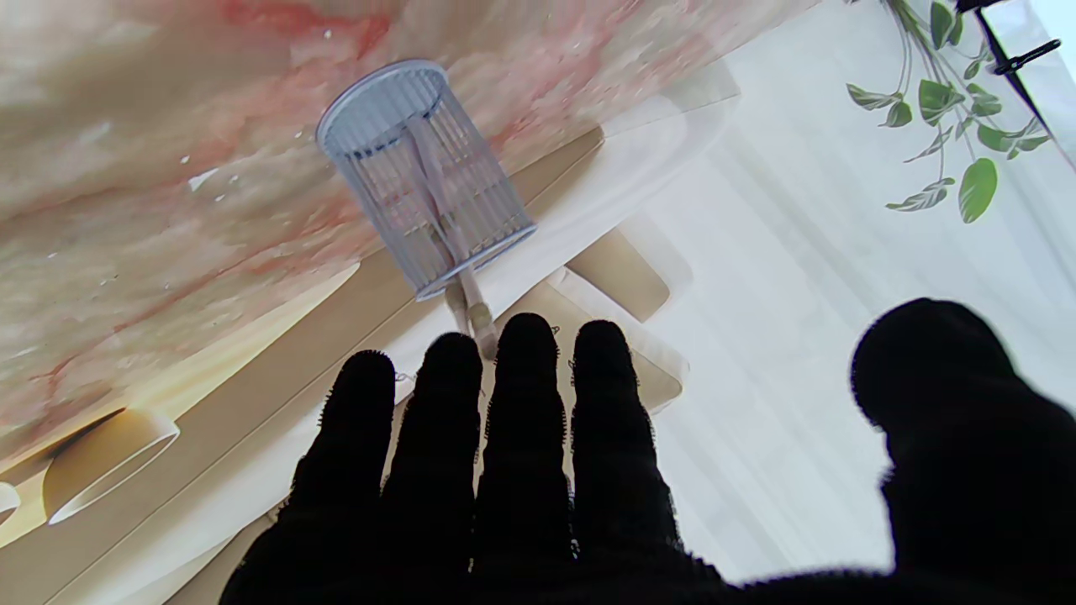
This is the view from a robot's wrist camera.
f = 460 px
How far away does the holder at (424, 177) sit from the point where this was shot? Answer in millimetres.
Around 257 mm.

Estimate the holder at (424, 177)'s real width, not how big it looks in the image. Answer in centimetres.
Something like 10.7 cm.

